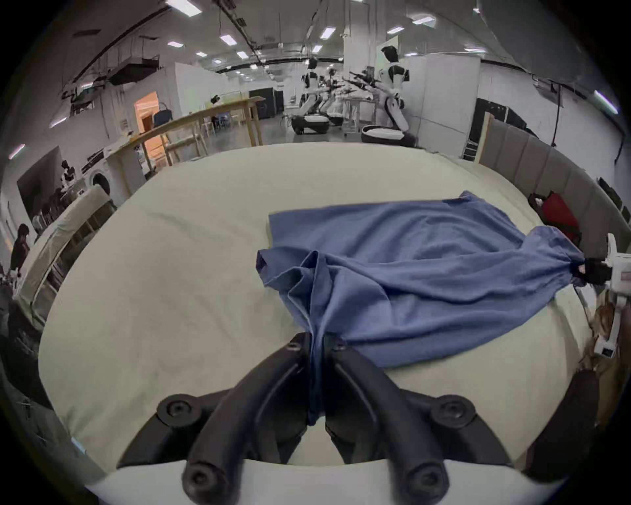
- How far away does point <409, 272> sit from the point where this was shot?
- 20.6 centimeters
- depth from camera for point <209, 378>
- 14.7 centimeters
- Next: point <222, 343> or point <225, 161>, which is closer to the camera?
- point <222, 343>
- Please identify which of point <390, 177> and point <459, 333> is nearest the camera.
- point <459, 333>
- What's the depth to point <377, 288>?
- 18.1 centimeters
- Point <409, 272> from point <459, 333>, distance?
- 9.5 centimeters
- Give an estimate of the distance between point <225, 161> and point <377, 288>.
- 76.7 centimeters
